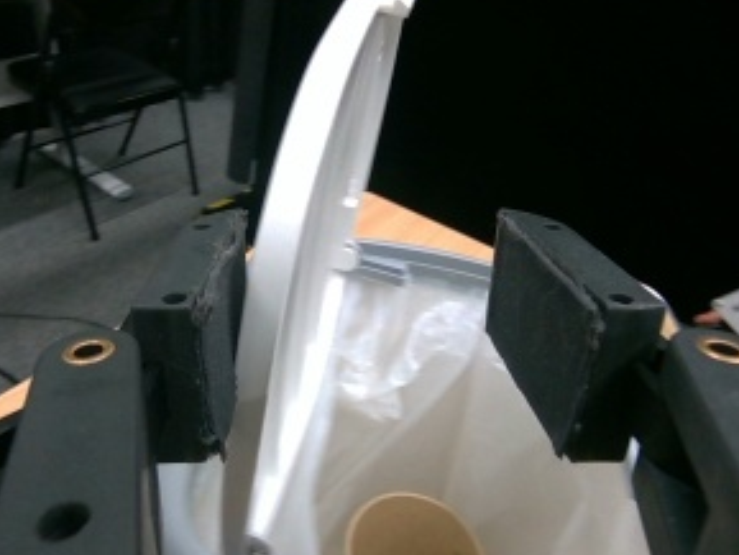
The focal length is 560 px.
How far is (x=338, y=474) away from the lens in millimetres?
287

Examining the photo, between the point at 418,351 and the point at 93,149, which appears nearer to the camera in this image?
the point at 418,351

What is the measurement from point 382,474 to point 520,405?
0.081 m

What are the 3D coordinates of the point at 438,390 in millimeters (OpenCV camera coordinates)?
(34, 55, 278)

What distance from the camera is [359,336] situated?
27.1 centimetres

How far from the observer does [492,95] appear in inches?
45.65

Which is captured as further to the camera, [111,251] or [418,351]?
[111,251]

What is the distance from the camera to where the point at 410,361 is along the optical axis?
27.3cm

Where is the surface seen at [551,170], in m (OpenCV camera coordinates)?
(0.363, -0.216, 1.138)

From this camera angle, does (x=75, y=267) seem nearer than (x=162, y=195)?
Yes

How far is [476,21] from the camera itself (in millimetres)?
1124

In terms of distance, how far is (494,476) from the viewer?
0.286 meters

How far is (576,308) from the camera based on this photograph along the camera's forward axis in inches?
3.07

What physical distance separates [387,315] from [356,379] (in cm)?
3.4

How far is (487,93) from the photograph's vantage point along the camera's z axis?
1.166m

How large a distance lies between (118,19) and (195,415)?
1844 millimetres

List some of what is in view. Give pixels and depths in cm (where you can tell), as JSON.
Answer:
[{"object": "paper cup", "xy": [412, 538], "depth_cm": 29.9}, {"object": "white lid", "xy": [320, 218]}]

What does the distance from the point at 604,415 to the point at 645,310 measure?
0.054ft
